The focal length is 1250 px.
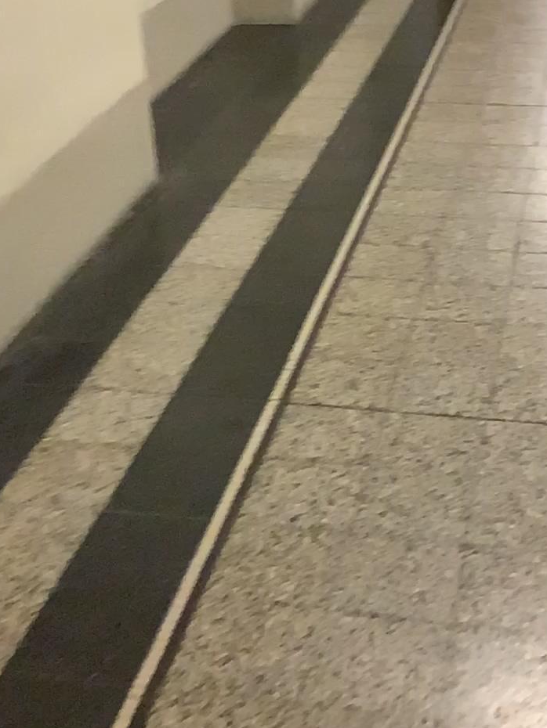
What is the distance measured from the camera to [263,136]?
13.1 feet

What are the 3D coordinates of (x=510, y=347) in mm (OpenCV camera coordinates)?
(513, -35, 2677)

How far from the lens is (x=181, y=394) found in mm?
2572

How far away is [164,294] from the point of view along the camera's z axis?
9.75 feet

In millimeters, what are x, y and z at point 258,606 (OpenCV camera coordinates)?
(-24, 381, 1994)

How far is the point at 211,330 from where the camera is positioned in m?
2.81

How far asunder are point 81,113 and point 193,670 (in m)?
1.75

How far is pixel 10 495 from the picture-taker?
2.31m

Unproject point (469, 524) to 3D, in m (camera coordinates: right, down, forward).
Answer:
(0.34, 0.28, 2.14)

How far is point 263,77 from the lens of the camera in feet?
15.0

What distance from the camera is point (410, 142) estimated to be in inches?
152

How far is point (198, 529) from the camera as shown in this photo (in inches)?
85.8

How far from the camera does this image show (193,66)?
480 centimetres
